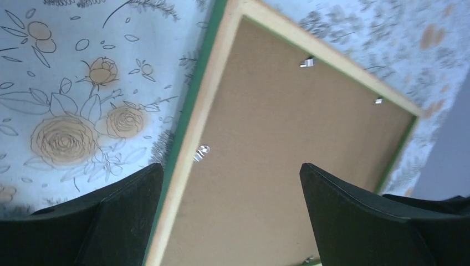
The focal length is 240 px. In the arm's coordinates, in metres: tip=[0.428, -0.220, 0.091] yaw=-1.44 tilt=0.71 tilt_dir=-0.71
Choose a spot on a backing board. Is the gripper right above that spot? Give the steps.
Backing board: pixel (296, 116)
Going straight down, the gripper lands at: (193, 132)
Gap right in the image ≈ 0.125 m
Gap up in the image ≈ -0.011 m (as if seen from straight overhead; perspective puts the point's pixel above the landing spot)
Image right, in the arm's axes = (cos(yaw), sin(yaw)) = (cos(-1.44), sin(-1.44)) = (0.130, -0.991)
Image up, in the arm's axes = (-sin(yaw), cos(yaw)) = (0.991, 0.130)
Move = gap right × image right + gap up × image up = 0.125 × (0.130, -0.991) + (-0.011) × (0.991, 0.130) = (0.005, -0.125) m
Goal = tip + move = (0.428, -0.220) + (0.005, -0.125) = (0.433, -0.345) m
Distance to move = √(0.005² + (-0.125)²) = 0.125 m
Lined up (within 0.02 m)? 0.125 ≥ 0.02, so no
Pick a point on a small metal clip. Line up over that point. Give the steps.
Small metal clip: pixel (203, 151)
Going straight down, the gripper lands at: (193, 132)
Gap right in the image ≈ 0.011 m
Gap up in the image ≈ -0.025 m
Image right, in the arm's axes = (cos(yaw), sin(yaw)) = (cos(-1.44), sin(-1.44)) = (0.130, -0.991)
Image up, in the arm's axes = (-sin(yaw), cos(yaw)) = (0.991, 0.130)
Move = gap right × image right + gap up × image up = 0.011 × (0.130, -0.991) + (-0.025) × (0.991, 0.130) = (-0.023, -0.014) m
Goal = tip + move = (0.428, -0.220) + (-0.023, -0.014) = (0.405, -0.234) m
Distance to move = √((-0.023)² + (-0.014)²) = 0.027 m
Lined up before the move (within 0.02 m)? 0.027 ≥ 0.02, so no
